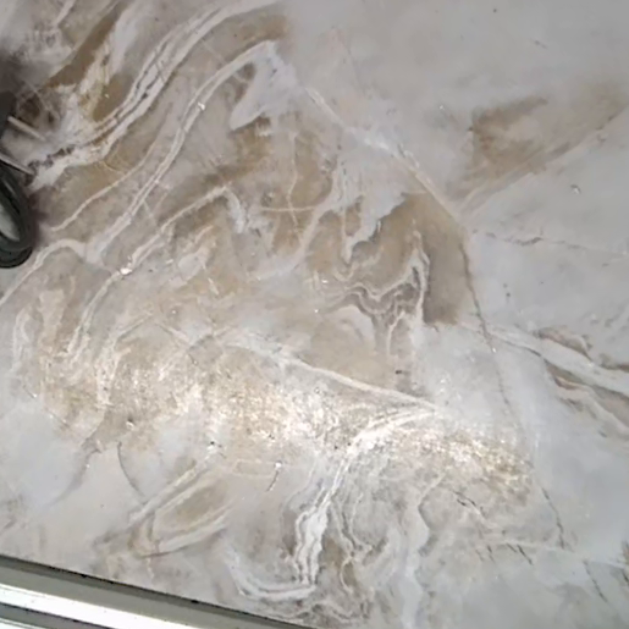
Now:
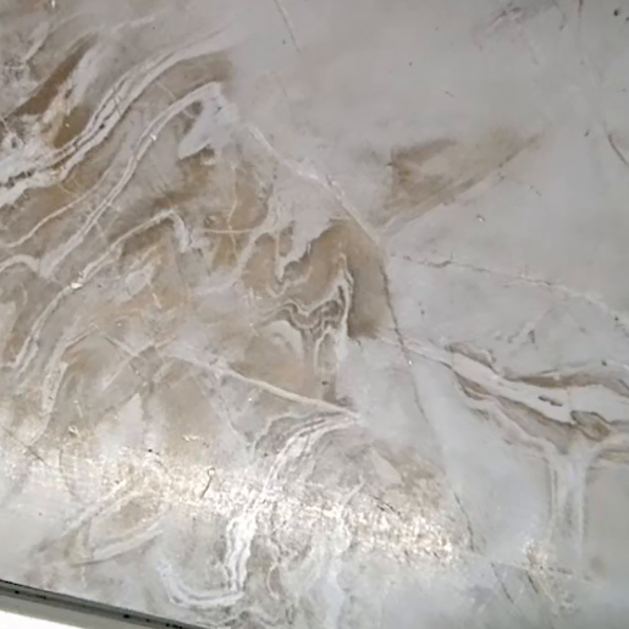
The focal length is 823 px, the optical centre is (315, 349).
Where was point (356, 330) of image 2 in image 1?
[432, 315]
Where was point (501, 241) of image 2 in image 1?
[599, 214]
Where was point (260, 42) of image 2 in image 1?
out of view
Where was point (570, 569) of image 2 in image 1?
out of view
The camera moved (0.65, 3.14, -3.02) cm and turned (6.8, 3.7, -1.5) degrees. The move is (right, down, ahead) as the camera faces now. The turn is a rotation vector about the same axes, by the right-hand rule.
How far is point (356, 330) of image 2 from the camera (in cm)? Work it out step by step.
Match in image 1: (432, 315)
Lens distortion: small
Without the rotation = (432, 315) rotated by (-6.8, -3.7, 1.5) degrees = (378, 415)
Disparity in y = 415 − 330 = 85 px
Pixels from centre = 415 − 349 = 66 px
Depth = (focal length × move down − pixels from centre × move ahead) ÷ disparity = (823 × 3.14 − 66 × (-3.02)) ÷ 85 = (2584.22 − (-199.32)) ÷ 85 = 2783.54 ÷ 85 = 32.7 cm
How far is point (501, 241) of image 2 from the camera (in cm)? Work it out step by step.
Match in image 1: (599, 214)
Lens distortion: small, but non-square pixels can throw off triangulation
Depth by eye ≈ 31.2 cm
